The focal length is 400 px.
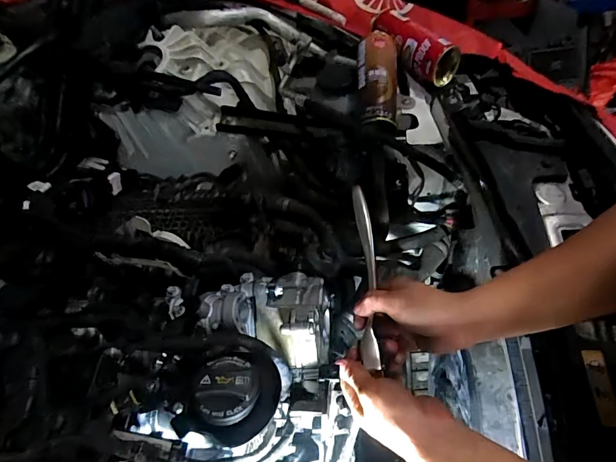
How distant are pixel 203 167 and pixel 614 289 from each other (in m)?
0.651

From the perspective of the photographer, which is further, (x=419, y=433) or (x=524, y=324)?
(x=524, y=324)

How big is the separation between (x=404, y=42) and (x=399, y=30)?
0.091 feet

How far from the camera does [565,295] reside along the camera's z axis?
1.073 feet

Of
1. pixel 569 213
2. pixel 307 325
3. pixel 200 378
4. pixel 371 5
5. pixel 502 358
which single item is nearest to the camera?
pixel 200 378

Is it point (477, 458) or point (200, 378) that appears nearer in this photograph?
point (477, 458)

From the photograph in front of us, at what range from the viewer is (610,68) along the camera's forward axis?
6.262 ft

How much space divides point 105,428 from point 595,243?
0.448 metres

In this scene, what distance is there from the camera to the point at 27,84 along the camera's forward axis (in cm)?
74.2

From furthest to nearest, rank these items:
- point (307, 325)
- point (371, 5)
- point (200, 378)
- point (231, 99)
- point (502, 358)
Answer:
point (371, 5) → point (231, 99) → point (502, 358) → point (307, 325) → point (200, 378)

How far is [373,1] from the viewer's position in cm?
88.2

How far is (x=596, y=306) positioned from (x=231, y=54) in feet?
2.321

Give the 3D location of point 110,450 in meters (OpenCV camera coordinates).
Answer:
(-0.152, 0.175, 0.320)

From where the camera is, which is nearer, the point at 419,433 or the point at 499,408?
the point at 419,433

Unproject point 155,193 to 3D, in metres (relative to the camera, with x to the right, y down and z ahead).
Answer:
(-0.224, -0.050, 0.661)

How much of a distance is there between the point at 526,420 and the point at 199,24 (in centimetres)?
79.8

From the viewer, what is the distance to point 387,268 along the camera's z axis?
0.633 meters

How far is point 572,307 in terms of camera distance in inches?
12.73

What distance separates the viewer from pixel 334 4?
89.3 cm

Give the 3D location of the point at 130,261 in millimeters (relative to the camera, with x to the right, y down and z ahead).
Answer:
(-223, 44, 555)

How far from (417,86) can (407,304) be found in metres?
0.477

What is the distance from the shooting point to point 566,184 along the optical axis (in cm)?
57.2

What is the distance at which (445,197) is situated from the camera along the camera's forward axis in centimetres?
74.7
